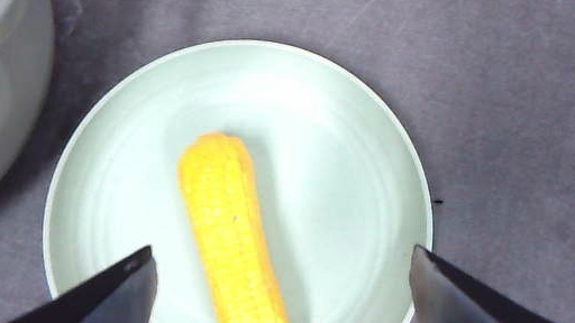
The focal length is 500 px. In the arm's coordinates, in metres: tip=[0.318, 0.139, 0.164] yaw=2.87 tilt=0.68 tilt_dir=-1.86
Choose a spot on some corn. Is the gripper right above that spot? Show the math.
Corn: pixel (236, 265)
Spot straight below the gripper: (277, 289)
Gap right in the image ≈ -0.020 m
Gap up in the image ≈ 0.010 m
Image right, in the arm's axes = (cos(yaw), sin(yaw)) = (cos(2.87), sin(2.87)) = (-0.963, 0.268)
Image up, in the arm's axes = (-sin(yaw), cos(yaw)) = (-0.268, -0.963)
Move = gap right × image right + gap up × image up = -0.020 × (-0.963, 0.268) + 0.010 × (-0.268, -0.963) = (0.017, -0.015) m
Target = tip + move = (0.318, 0.139) + (0.017, -0.015) = (0.335, 0.124) m
Length of the move = √(0.017² + (-0.015)²) = 0.023 m
Lined up (within 0.02 m)? 0.023 ≥ 0.02, so no
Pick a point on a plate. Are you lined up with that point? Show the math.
Plate: pixel (354, 175)
Spot straight below the gripper: (277, 289)
Gap right in the image ≈ 0.043 m
Gap up in the image ≈ 0.065 m
Image right, in the arm's axes = (cos(yaw), sin(yaw)) = (cos(2.87), sin(2.87)) = (-0.963, 0.268)
Image up, in the arm's axes = (-sin(yaw), cos(yaw)) = (-0.268, -0.963)
Move = gap right × image right + gap up × image up = 0.043 × (-0.963, 0.268) + 0.065 × (-0.268, -0.963) = (-0.059, -0.051) m
Target = tip + move = (0.318, 0.139) + (-0.059, -0.051) = (0.259, 0.088) m
Length of the move = √((-0.059)² + (-0.051)²) = 0.078 m
Lined up (within 0.02 m)? 0.078 ≥ 0.02, so no
